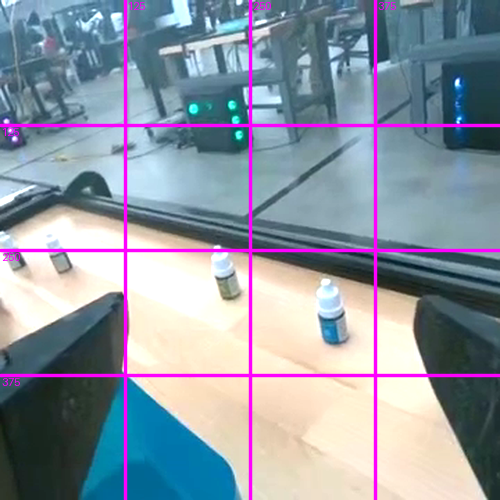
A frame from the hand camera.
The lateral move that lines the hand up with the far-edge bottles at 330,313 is 55 millimetres right.
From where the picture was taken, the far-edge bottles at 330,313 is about 306 millimetres away.
